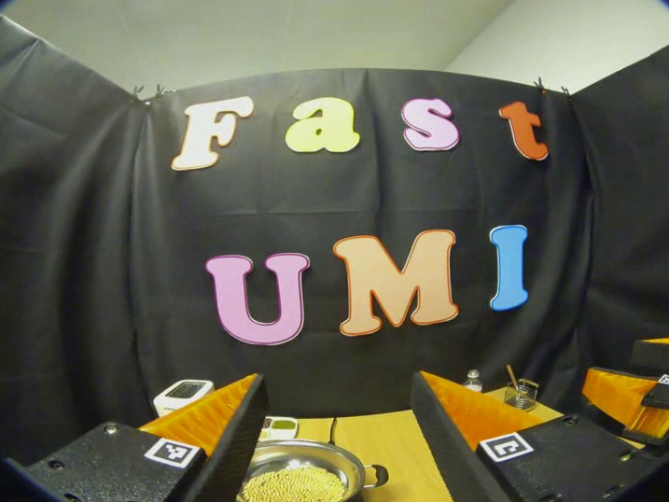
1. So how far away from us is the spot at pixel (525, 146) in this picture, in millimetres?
About 823 millimetres.
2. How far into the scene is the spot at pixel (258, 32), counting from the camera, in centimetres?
About 128.8 centimetres.
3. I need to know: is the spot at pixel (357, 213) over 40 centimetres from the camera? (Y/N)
Y.
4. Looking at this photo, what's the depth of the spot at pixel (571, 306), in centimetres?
About 73.4 centimetres.
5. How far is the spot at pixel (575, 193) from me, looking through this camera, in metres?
About 0.747 metres.
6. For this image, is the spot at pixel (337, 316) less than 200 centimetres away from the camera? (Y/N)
Y.
